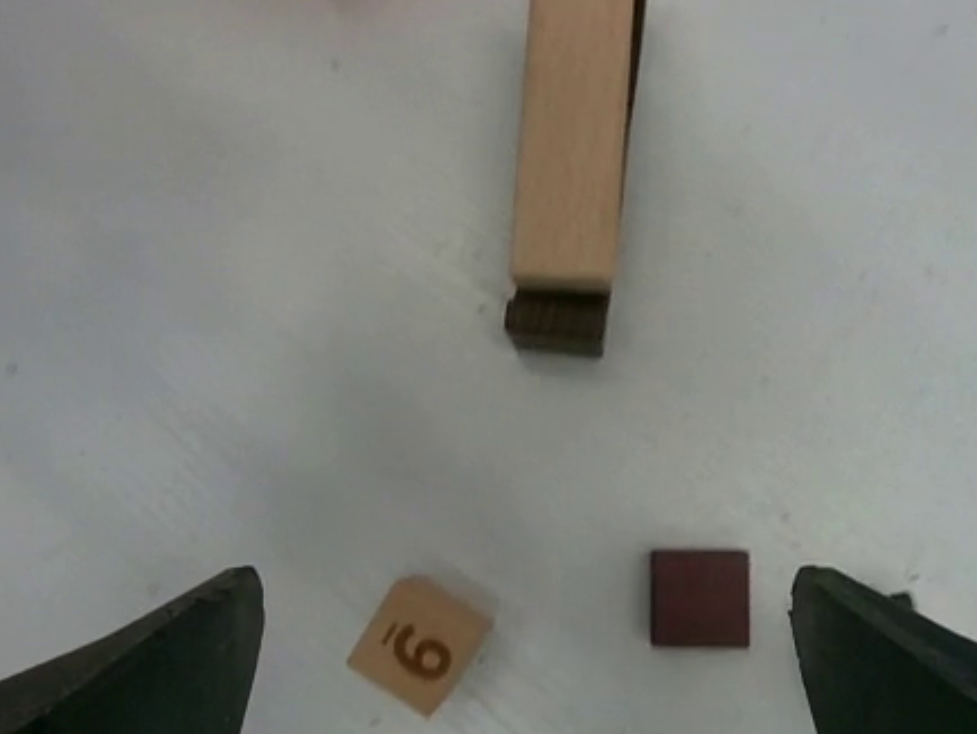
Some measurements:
Passing an item from the spot of the dark red cube located at (698, 584) to the spot of the tan block located at (424, 633), which image direction does it move: left or right?
left
Viewed from the camera, which direction does the dark red cube located at (698, 584) move if it trades places with the tan block located at (424, 633): right or left?
left
